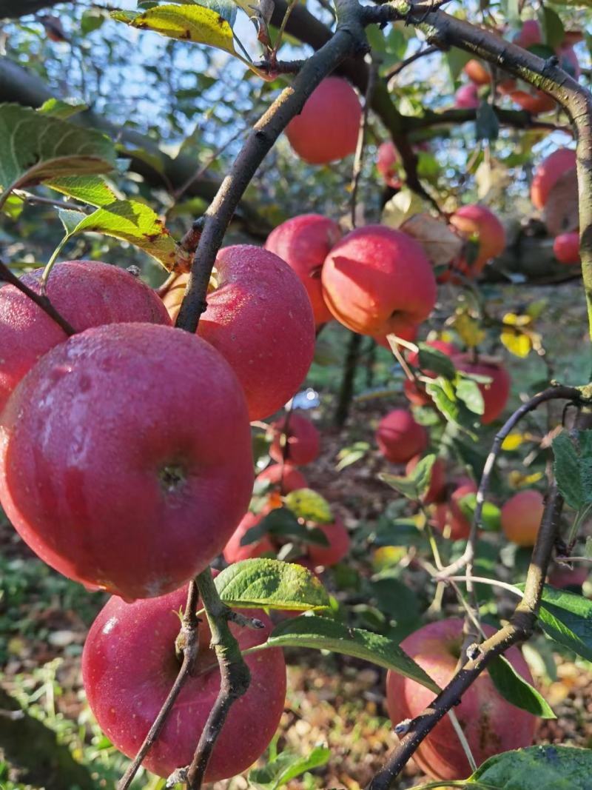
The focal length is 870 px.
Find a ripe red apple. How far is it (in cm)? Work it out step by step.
Pixel: (152, 674)
Opposite edges: (85, 644), (273, 732)
Size in the image = √((273 - 85)² + (732 - 644)²) = 208 px
Real size ≈ 8.7 cm
Depth = focal length × real size / size in the image = 870 × 8.7 / 208 = 36.4 cm
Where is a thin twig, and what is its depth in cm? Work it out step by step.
Pixel: (362, 141)
Opposite edges: (351, 226), (374, 60)
Size in the image = √((374 - 351)² + (226 - 60)²) = 168 px
Real size ≈ 10.9 cm
Depth = focal length × real size / size in the image = 870 × 10.9 / 168 = 56.4 cm
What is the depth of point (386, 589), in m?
0.679
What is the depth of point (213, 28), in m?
0.331
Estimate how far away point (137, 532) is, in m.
0.242
